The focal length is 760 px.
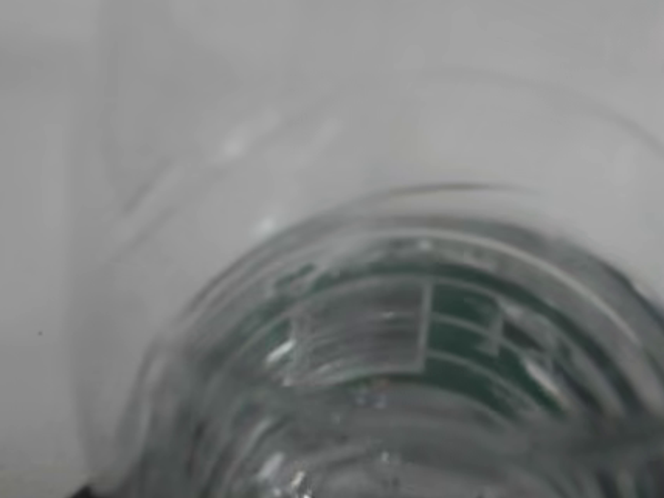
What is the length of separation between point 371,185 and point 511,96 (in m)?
0.074

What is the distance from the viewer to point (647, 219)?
228 millimetres

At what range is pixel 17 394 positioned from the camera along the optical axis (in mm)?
192

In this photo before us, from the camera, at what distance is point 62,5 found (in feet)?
1.092

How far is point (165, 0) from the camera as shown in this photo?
1.048ft

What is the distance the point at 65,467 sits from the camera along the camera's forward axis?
7.00 inches

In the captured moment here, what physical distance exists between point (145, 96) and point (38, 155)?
41 mm

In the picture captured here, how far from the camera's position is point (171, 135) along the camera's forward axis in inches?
10.16

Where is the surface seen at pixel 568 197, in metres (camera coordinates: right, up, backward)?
(0.075, 0.016, -0.235)

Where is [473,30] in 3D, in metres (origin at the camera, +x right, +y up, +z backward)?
(0.059, 0.091, -0.311)

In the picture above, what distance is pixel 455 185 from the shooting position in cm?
23.9

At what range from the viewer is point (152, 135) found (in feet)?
0.846

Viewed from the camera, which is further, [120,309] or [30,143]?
[30,143]

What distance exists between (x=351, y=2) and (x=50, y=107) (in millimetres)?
128

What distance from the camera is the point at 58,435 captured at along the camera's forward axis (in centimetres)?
18.4

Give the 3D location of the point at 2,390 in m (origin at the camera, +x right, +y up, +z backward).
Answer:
(-0.079, -0.034, -0.193)

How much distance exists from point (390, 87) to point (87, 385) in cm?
15.0

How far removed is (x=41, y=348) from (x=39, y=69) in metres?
0.138

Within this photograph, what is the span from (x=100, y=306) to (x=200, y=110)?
0.292 ft
